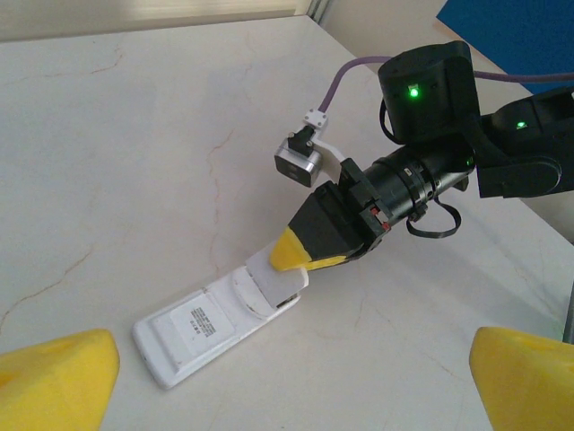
- Determine whether the grey printed label at pixel column 202, row 323 is within 10 cm of the end-effector fingertips.
- no
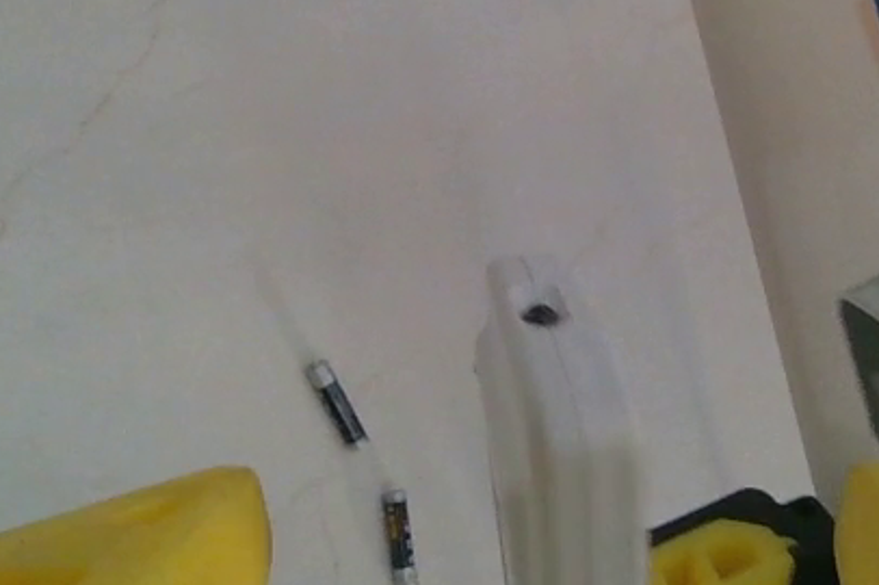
- Determine whether the batteries at pixel column 340, row 401 is within 63 cm of the end-effector fingertips.
- yes
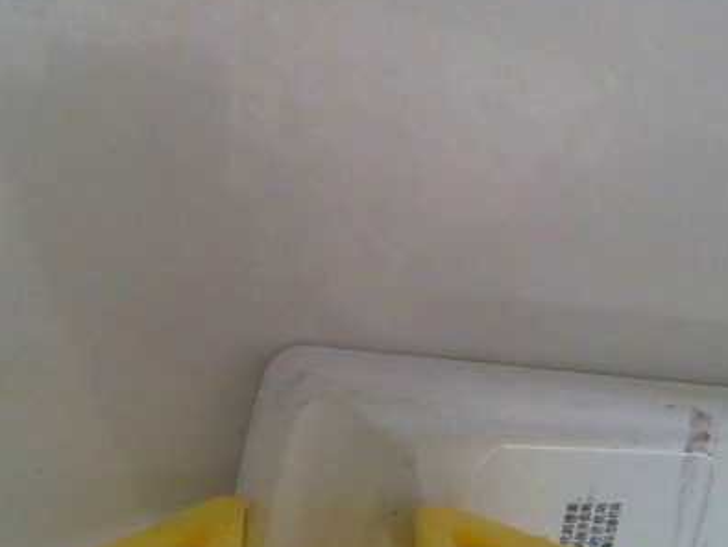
- Determine whether the remote control at pixel column 599, row 459 is within 2 cm of the end-effector fingertips.
- no
